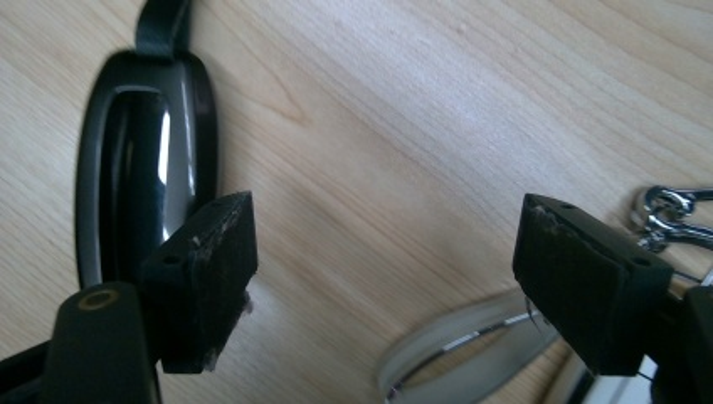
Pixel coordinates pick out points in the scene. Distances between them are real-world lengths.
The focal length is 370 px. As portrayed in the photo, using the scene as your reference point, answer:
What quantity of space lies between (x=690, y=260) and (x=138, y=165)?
0.183 metres

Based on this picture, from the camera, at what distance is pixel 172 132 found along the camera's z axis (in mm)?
107

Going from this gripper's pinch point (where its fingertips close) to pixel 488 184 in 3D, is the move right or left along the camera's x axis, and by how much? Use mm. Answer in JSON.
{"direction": "right", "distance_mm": 35}

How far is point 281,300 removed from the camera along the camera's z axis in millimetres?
118

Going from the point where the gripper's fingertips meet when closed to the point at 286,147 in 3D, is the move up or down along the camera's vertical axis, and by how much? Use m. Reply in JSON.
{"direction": "up", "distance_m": 0.024}

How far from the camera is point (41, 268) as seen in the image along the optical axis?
0.116 m

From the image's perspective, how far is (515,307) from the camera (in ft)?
0.396

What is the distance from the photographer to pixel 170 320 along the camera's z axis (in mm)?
63

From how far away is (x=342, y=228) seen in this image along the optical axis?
11.9cm

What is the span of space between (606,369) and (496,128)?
7.8 centimetres

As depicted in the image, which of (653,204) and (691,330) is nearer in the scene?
(691,330)

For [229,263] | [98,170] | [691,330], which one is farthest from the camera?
[98,170]

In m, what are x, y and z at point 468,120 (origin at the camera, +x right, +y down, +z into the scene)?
(0.037, -0.027, 0.122)

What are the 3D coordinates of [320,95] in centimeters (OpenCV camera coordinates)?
(-1.2, -3.5, 12.0)

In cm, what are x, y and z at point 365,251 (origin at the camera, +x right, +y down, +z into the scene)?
(0.3, 1.6, 11.9)

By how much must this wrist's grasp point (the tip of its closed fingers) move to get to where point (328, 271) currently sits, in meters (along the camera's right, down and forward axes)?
(-0.018, 0.016, 0.006)

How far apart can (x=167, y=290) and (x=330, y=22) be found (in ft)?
0.320

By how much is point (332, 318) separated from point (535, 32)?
0.384ft

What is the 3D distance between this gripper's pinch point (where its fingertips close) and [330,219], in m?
0.018

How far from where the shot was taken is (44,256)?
116 mm

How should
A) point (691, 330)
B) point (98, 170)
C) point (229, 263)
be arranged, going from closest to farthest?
point (691, 330) < point (229, 263) < point (98, 170)

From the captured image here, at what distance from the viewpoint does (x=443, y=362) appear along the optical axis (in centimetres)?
11.9

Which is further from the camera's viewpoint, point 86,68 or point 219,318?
point 86,68

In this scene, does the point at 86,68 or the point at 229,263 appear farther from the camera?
the point at 86,68

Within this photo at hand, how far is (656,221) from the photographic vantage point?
122 mm

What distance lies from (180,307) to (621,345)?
78 millimetres

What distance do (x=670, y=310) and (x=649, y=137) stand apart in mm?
87
